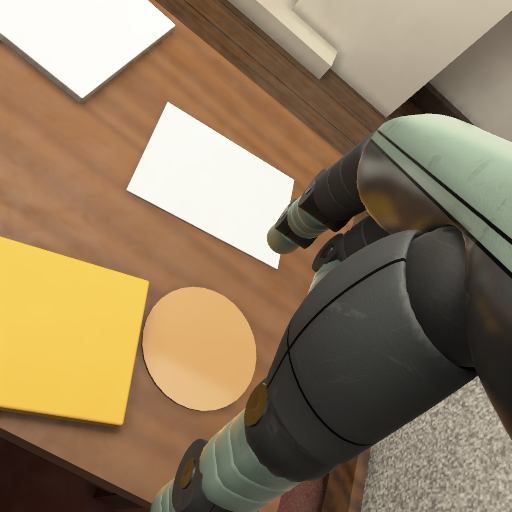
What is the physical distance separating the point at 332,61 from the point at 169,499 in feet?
5.932

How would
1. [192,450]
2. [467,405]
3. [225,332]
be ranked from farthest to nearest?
[467,405] > [225,332] > [192,450]

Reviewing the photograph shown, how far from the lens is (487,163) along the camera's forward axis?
3.71 inches

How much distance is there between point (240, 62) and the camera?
155.0cm

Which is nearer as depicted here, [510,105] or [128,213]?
[128,213]

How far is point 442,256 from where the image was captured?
0.088 meters

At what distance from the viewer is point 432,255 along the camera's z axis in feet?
0.294

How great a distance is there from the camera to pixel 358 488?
36.75 inches

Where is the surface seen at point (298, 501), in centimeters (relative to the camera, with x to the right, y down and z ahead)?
(8.9, 51.5, 98.4)

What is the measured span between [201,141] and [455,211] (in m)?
0.593

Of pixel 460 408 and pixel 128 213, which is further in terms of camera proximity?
pixel 460 408

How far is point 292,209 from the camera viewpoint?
0.710 ft

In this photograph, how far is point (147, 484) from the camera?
1.429 ft

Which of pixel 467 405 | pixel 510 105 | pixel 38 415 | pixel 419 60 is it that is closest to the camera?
pixel 38 415

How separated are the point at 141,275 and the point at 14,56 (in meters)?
0.302

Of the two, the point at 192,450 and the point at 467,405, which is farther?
the point at 467,405

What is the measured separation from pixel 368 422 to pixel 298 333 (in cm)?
2.4

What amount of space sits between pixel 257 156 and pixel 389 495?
0.670m

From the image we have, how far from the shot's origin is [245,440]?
0.123 m

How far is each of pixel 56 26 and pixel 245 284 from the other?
1.318 feet

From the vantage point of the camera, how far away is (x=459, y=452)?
31.84 inches

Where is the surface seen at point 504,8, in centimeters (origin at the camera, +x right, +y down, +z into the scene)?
(80.7, -80.4, 152.5)

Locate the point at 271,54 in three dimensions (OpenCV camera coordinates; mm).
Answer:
(55, -717, 1669)
